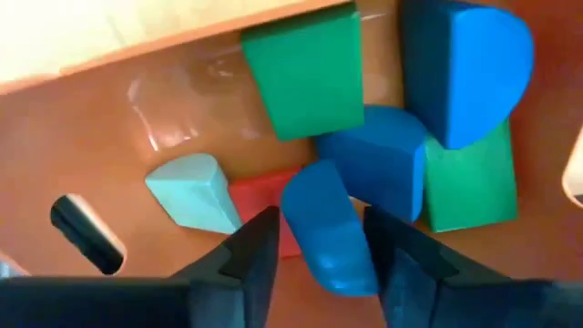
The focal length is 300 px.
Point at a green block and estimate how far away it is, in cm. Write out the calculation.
Location: (302, 48)
Edges: (258, 87), (361, 62)
Size in pixels = sqrt((361 - 258)**2 + (87 - 62)**2) = 106 px
True size ~ 2.9 cm
Depth = focal length * true size / size in pixels = 300 * 2.9 / 106 = 8.2 cm
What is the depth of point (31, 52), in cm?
10.2
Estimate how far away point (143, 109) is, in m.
0.12
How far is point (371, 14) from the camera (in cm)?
9.7
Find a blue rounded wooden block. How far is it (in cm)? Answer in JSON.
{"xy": [468, 46], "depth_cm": 7.5}
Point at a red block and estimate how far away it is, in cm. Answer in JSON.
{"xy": [256, 192], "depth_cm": 12.4}
